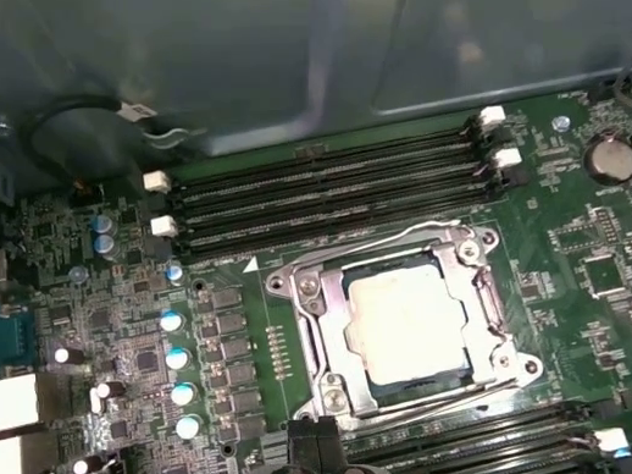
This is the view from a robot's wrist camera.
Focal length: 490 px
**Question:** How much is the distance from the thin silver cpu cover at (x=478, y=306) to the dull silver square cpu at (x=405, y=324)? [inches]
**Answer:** around 1.3 inches

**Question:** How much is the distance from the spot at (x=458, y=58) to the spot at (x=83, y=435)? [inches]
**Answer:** around 8.2 inches

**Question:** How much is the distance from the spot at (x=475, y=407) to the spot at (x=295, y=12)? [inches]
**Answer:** around 6.3 inches

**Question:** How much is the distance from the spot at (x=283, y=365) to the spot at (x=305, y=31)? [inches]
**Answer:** around 4.9 inches

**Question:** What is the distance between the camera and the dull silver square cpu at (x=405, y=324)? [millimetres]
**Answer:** around 195 millimetres

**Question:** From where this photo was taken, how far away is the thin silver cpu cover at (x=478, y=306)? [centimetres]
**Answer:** around 20.1 centimetres

